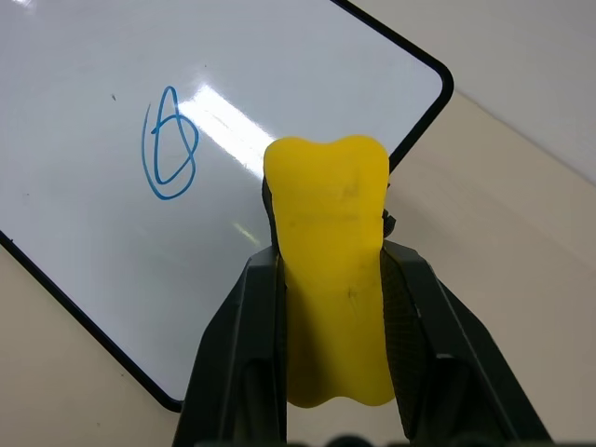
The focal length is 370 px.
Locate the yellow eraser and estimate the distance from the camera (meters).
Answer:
(333, 279), 0.090 meters

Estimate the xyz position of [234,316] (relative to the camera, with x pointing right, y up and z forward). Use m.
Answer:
(-0.011, -0.018, 0.069)

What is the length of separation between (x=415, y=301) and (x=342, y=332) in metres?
0.025

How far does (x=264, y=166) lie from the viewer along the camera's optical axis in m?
0.097

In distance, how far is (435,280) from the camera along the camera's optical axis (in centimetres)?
7.4

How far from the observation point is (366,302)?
0.292ft

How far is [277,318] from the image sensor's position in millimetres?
68

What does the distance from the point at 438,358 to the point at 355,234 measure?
1.48 inches

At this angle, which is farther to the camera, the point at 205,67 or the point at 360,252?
the point at 205,67

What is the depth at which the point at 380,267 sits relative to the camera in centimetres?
9.1

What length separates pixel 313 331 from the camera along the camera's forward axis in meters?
0.088

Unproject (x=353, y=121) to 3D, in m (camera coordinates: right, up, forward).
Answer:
(0.023, 0.040, 0.143)

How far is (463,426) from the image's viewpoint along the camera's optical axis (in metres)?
0.063

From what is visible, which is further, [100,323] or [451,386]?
[100,323]

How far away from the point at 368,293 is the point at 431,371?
0.094ft

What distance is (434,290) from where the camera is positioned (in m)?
0.072

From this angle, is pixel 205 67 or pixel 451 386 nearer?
pixel 451 386
